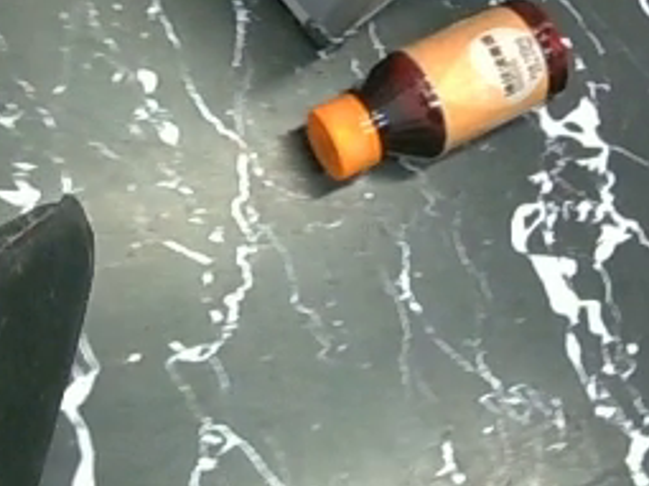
(1) Would a 10 centimetres slot accommodate the bottle seen at (492, 67) widthwise? Write 1 for yes and 0 for no.
Solution: 1
(2) Length of the bottle seen at (492, 67) (longest side) in centimetres? Digits only.
Solution: 10.3
(3) What is the distance between the camera and the bottle seen at (492, 67) in centimetres? Digits only.
Solution: 37.1
